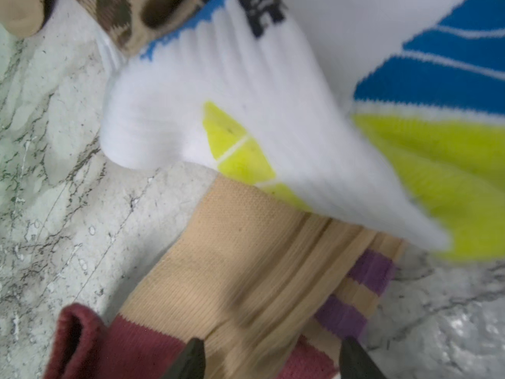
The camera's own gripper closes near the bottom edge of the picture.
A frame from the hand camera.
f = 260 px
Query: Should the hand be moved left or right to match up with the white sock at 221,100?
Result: Left
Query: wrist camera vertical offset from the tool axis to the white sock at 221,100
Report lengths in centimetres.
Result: Up: 8.1 cm
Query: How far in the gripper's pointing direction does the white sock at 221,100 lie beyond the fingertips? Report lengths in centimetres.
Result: 1.3 cm
